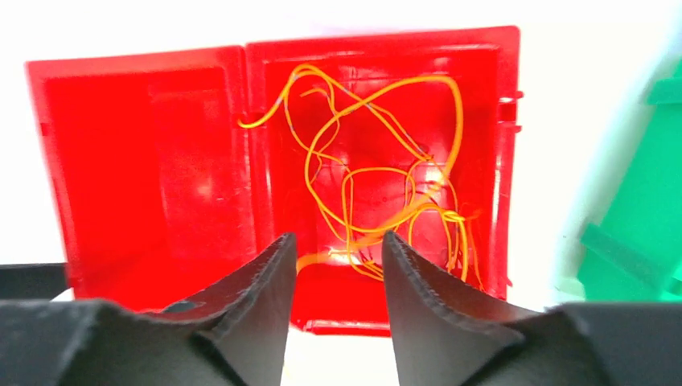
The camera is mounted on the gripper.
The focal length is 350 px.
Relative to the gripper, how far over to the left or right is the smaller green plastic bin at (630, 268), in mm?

It comes to 148 millimetres to the right.

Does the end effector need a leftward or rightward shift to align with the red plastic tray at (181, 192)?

Confirmed: left.

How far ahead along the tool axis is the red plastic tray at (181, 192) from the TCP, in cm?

8 centimetres ahead.

